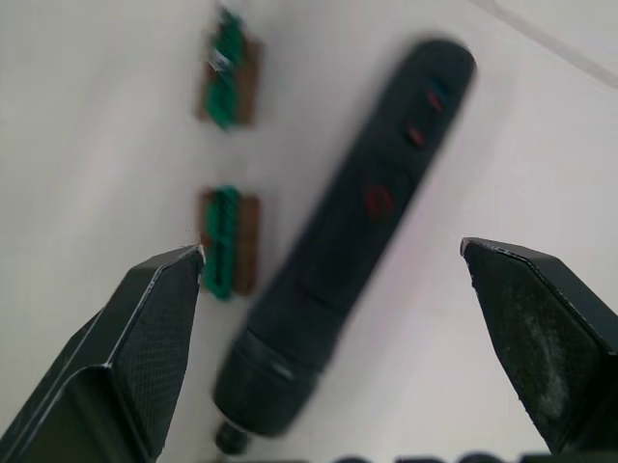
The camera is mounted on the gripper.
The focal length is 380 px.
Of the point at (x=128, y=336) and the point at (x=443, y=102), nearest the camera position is the point at (x=128, y=336).
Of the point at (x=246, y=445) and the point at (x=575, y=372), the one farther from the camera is the point at (x=246, y=445).
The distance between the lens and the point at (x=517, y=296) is 7.8 centimetres.
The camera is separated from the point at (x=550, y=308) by 6.8 centimetres.
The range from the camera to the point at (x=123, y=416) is 6.1 centimetres.
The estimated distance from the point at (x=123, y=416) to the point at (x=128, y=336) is 1.3 centimetres.
